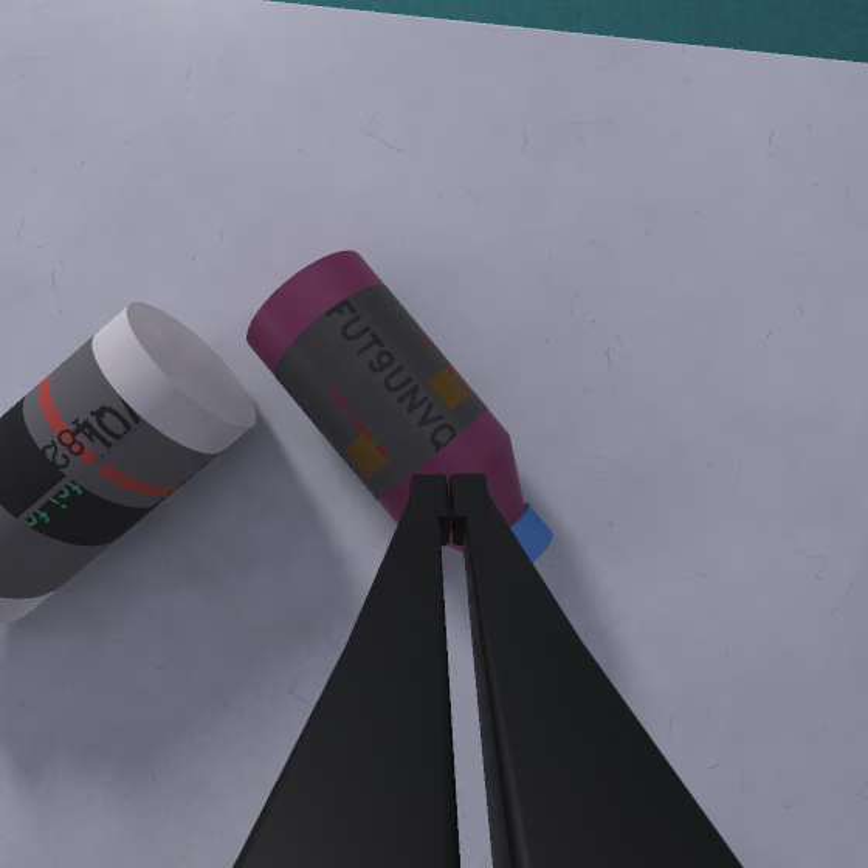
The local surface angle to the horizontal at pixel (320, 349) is 9 deg.
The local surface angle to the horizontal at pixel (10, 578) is 48 deg.
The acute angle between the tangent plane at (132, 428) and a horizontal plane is 25 deg.
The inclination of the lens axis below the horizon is 86 deg.
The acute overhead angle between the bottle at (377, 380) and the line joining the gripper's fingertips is 51 deg.
